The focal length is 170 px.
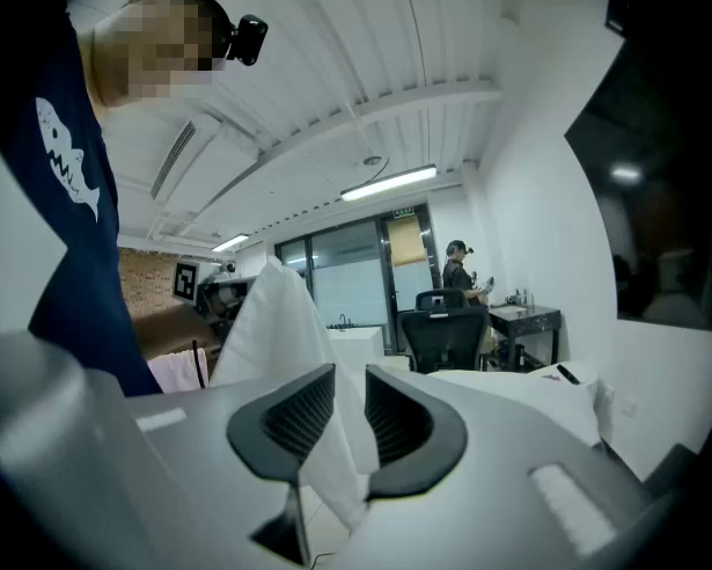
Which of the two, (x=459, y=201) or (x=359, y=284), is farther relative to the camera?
(x=359, y=284)

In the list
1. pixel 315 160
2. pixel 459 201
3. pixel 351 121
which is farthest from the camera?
pixel 459 201

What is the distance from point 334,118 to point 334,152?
1.765 feet

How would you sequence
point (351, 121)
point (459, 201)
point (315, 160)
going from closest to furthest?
point (351, 121) < point (315, 160) < point (459, 201)

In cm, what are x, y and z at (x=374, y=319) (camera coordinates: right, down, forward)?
(34.1, 63.0, 317.4)

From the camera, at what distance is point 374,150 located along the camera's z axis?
183.8 centimetres

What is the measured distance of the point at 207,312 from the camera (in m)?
0.21

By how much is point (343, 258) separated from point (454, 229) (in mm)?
2055

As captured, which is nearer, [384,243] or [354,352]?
[354,352]

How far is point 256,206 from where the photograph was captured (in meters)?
2.62

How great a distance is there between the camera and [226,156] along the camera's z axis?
1.14 m

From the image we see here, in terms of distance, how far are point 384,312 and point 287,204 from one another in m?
2.59

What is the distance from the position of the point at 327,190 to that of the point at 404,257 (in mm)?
1745

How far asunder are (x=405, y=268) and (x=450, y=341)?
86.44 inches

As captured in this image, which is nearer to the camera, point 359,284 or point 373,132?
point 373,132

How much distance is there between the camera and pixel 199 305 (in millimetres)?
202

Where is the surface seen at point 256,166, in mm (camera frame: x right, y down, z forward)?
(-1121, -1335, 1567)

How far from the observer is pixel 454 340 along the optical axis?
925 mm

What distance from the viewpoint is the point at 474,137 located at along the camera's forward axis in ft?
5.00

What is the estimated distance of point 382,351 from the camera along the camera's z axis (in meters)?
3.00

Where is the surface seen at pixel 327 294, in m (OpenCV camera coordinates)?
(-0.591, 0.202, 3.526)

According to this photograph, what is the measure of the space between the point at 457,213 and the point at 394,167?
120.3cm

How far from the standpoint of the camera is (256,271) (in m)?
3.79
